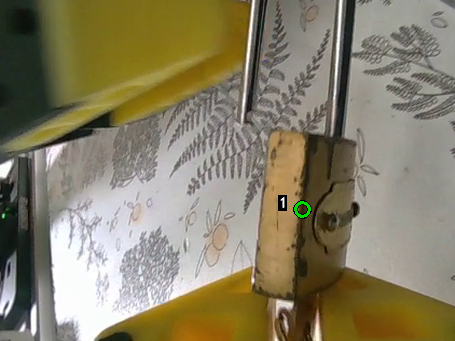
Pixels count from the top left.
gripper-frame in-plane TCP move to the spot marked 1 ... Right: 1mm; up: 30mm
